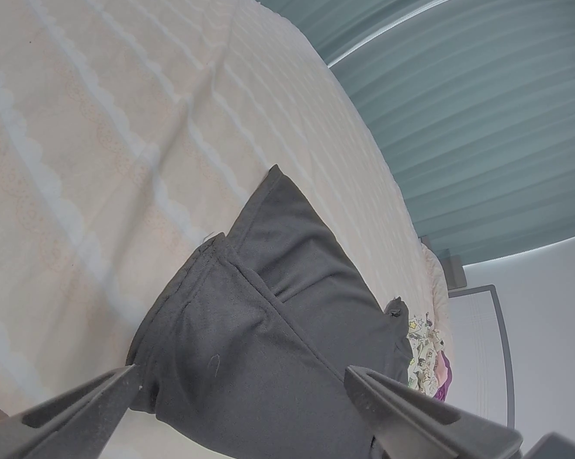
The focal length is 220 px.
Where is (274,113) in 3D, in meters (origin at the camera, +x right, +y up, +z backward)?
(-0.015, 0.190, -0.356)

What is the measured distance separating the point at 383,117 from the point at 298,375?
1620 millimetres

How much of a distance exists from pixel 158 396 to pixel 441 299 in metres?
1.41

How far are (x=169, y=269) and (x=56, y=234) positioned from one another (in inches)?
3.10

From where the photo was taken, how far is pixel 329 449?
0.20 metres

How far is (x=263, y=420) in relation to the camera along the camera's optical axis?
14.8 cm

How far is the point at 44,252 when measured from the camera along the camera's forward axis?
0.08 metres

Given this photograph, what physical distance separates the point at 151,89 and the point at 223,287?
0.20m

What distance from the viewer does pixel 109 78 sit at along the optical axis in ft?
0.48

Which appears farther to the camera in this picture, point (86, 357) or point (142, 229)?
point (142, 229)

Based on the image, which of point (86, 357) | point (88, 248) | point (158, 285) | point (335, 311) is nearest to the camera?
point (86, 357)

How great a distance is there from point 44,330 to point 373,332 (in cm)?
45.2

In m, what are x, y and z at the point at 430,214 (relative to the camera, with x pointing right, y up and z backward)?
(1.093, 0.137, -1.644)

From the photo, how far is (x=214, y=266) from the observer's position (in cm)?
16.8

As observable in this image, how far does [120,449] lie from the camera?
0.227ft

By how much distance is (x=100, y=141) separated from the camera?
0.418ft

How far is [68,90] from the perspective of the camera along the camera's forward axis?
11.4cm

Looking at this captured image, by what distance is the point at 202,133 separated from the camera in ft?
0.70

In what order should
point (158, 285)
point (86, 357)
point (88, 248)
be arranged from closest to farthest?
point (86, 357), point (88, 248), point (158, 285)

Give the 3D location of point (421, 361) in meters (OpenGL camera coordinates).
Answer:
(0.421, -0.370, -0.573)

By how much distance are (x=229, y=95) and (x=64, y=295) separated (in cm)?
29.2

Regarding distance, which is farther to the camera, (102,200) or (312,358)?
(312,358)

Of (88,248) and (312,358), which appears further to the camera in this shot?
(312,358)
